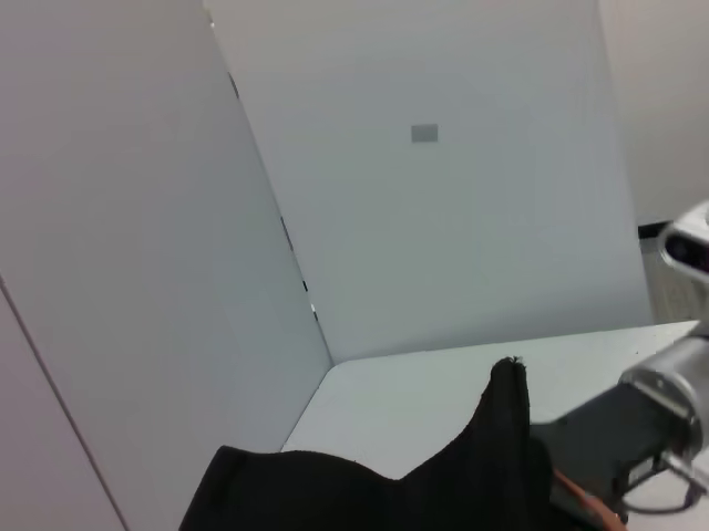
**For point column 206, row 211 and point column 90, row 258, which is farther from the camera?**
Point column 206, row 211.

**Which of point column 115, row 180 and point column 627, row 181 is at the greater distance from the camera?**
Point column 627, row 181.

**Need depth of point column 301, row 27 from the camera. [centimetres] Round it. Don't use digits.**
Seventy-five centimetres.

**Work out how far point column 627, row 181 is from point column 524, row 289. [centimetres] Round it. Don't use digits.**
Sixteen centimetres.

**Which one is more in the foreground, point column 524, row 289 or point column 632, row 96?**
Point column 524, row 289.

